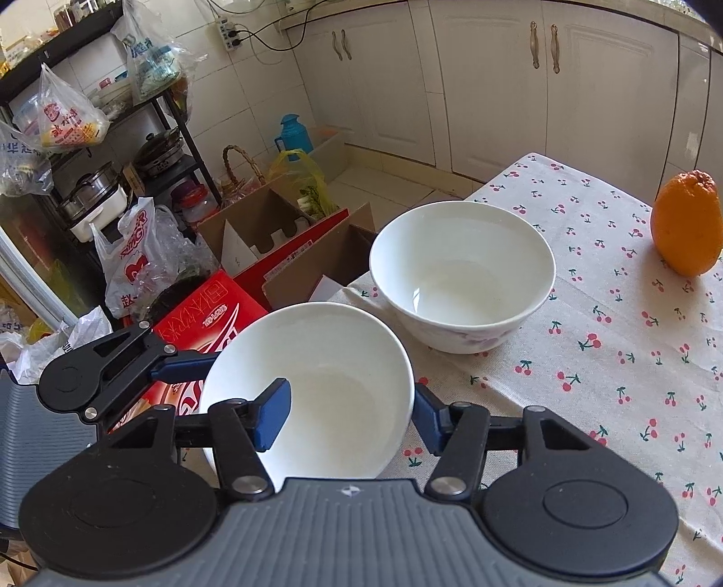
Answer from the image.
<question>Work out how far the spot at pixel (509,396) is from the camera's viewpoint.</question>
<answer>roughly 17.8 cm</answer>
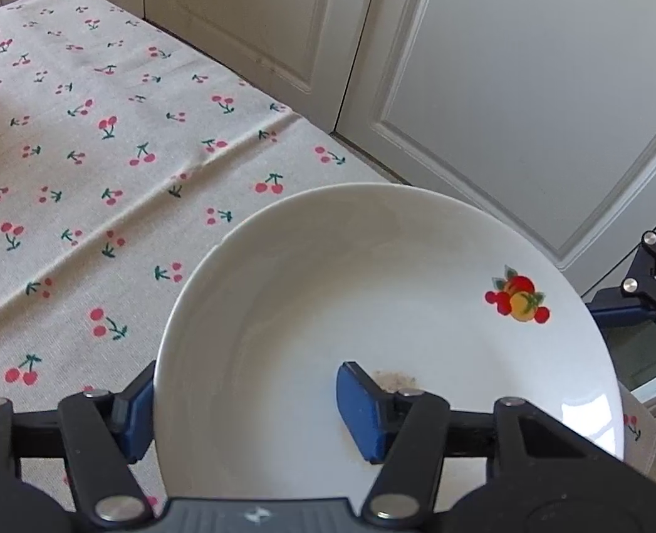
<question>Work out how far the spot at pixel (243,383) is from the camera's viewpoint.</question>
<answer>roughly 15.2 cm</answer>
